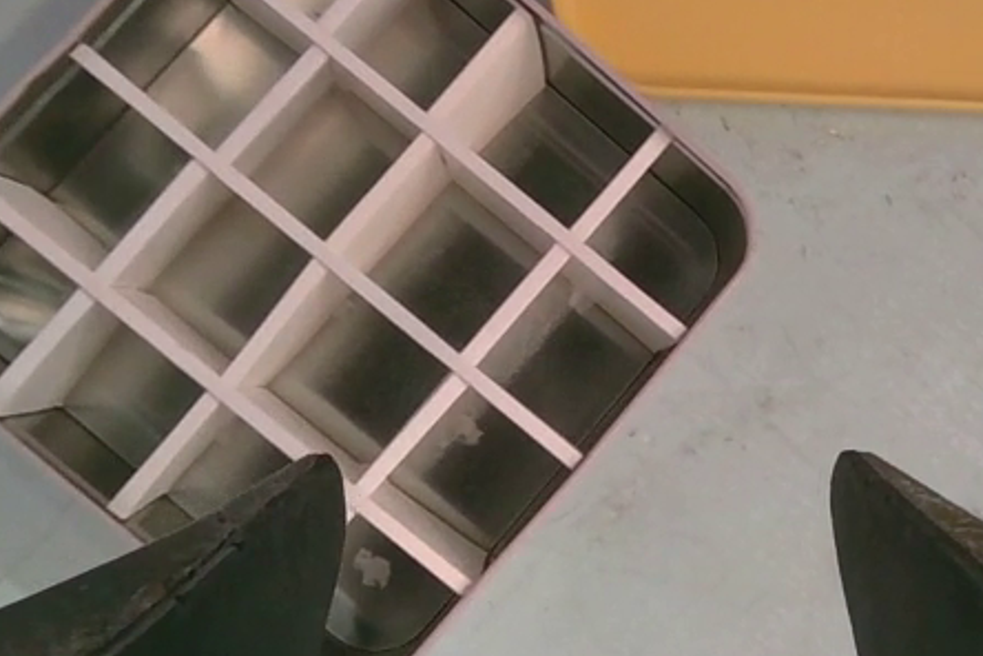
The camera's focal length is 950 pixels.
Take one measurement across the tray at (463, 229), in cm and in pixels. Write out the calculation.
Real size: about 19.1 cm
Edge pixels: (68, 42), (566, 475)
Apparent size = sqrt((566 - 68)^2 + (475 - 42)^2) = 660 px
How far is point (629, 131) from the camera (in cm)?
29.4
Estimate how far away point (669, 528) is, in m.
0.321
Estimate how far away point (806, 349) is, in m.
0.328
